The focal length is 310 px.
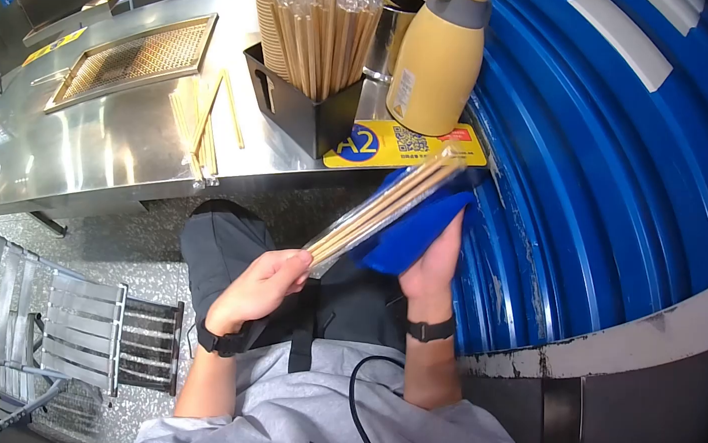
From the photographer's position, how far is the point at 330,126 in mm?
452

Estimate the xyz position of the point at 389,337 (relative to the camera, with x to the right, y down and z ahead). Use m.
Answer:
(0.069, 0.204, 0.517)

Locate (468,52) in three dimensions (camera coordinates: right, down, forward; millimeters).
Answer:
(191, -259, 404)

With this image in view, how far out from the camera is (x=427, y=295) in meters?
0.358

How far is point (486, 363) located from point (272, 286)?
471 mm

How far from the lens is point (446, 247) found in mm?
337

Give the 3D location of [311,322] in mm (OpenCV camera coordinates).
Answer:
(-67, 168, 491)

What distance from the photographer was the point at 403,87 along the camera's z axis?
0.470m

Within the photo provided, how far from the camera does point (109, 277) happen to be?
3.177 ft

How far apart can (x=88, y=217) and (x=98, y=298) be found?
826 mm

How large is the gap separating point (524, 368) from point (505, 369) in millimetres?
62

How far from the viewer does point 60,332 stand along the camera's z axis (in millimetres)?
502

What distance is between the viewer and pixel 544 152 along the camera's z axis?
15.08 inches

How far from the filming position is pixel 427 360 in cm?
36.5

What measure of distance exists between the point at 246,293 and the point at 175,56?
0.661 m

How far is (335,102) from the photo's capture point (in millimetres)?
407

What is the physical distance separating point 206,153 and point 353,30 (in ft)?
1.050
